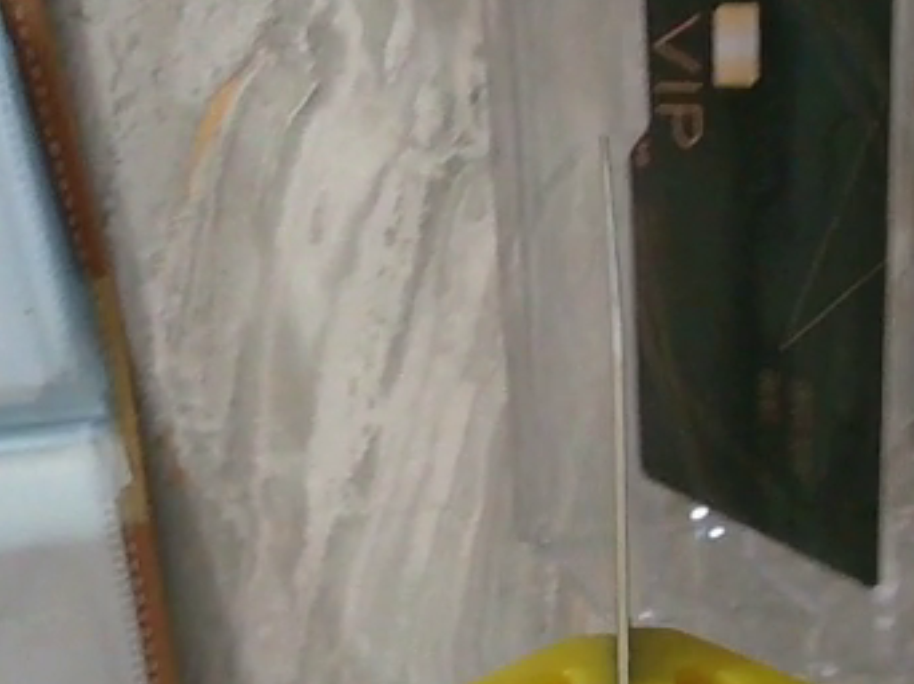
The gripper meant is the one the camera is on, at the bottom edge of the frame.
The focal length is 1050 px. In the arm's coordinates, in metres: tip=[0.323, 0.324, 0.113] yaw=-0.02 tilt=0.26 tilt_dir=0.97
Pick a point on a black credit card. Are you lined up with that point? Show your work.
Black credit card: pixel (781, 273)
Spot straight below the gripper: (538, 369)
Error right in the image: about 0.031 m
Error up in the image: about 0.024 m
Image right, in the arm's axes = (cos(yaw), sin(yaw)) = (cos(-0.02), sin(-0.02)) = (1.000, -0.020)
Image up, in the arm's axes = (-sin(yaw), cos(yaw)) = (0.020, 1.000)
Move = error right * image right + error up * image up = 0.031 * (1.000, -0.020) + 0.024 * (0.020, 1.000) = (0.031, 0.023) m
New position = tip + move = (0.323, 0.324) + (0.031, 0.023) = (0.354, 0.347) m
Length of the move = sqrt(0.031^2 + 0.023^2) = 0.039 m
Lined up (within 0.02 m)? 0.039 >= 0.02, so no
